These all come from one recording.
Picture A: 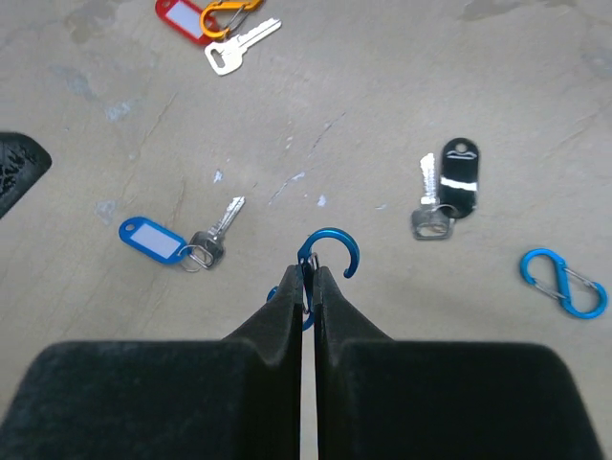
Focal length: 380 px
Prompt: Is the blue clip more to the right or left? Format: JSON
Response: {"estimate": "right"}

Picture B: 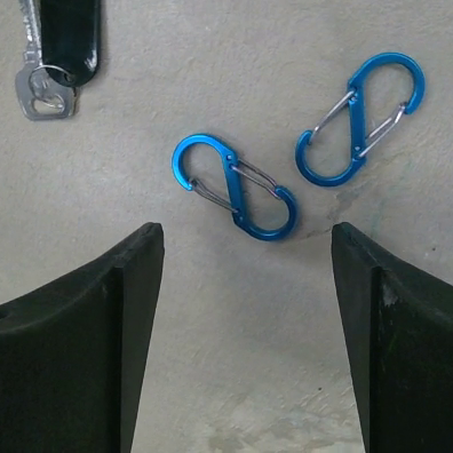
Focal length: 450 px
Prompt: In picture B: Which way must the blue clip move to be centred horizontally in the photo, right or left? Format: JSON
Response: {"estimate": "left"}

